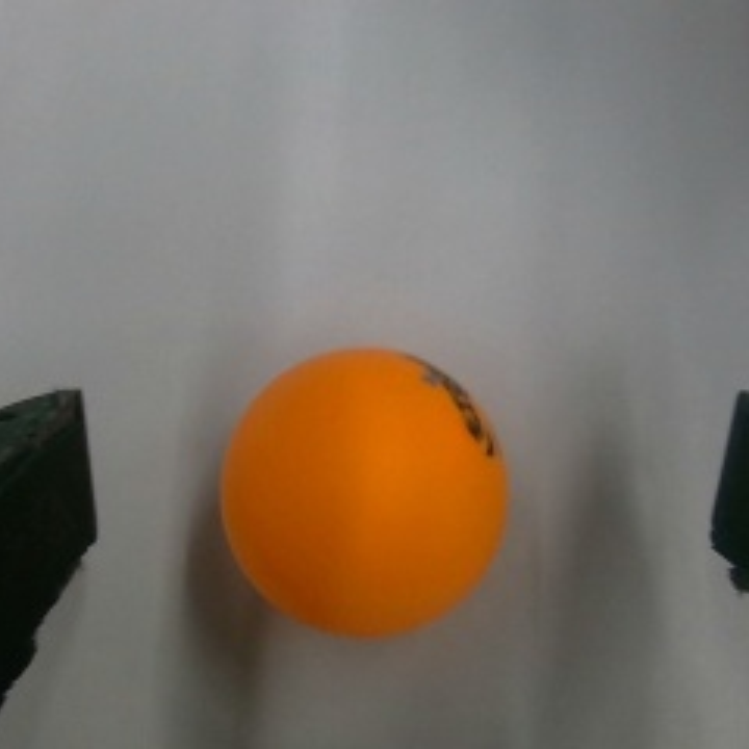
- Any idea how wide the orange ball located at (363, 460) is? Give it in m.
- Roughly 0.038 m.
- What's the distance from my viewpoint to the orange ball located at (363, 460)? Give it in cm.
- 8.2 cm from the camera.
